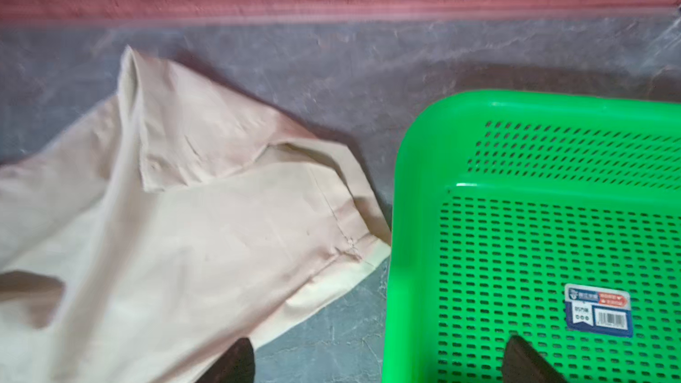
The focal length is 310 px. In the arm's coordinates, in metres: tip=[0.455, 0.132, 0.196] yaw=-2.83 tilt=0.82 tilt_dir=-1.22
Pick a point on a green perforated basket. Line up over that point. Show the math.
Green perforated basket: pixel (556, 103)
Where the gripper would land: (378, 322)
Error right in the picture ~ 0.130 m
Error up in the picture ~ 0.139 m
Picture right, in the arm's axes = (cos(yaw), sin(yaw)) = (cos(-2.83), sin(-2.83)) = (-0.952, -0.307)
Picture up, in the arm's axes = (-sin(yaw), cos(yaw)) = (0.307, -0.952)
Move = error right * picture right + error up * picture up = 0.130 * (-0.952, -0.307) + 0.139 * (0.307, -0.952) = (-0.081, -0.172) m
New position = tip + move = (0.455, 0.132) + (-0.081, -0.172) = (0.374, -0.040) m
Length of the move = sqrt((-0.081)**2 + (-0.172)**2) = 0.190 m
Already lined up (within 0.02 m)? 0.190 >= 0.02, so no
